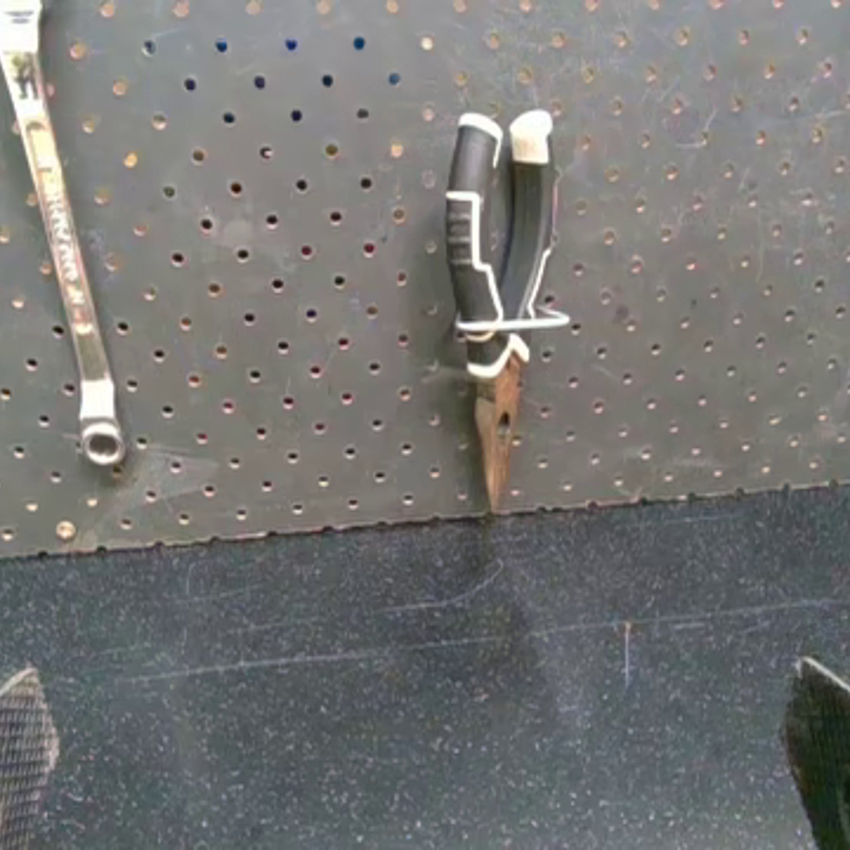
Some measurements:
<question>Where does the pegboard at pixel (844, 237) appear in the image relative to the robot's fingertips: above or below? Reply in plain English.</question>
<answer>The pegboard at pixel (844, 237) appears above the robot's fingertips in the image.</answer>
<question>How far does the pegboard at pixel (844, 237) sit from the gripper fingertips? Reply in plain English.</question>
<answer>The pegboard at pixel (844, 237) is 34.1 cm away.</answer>
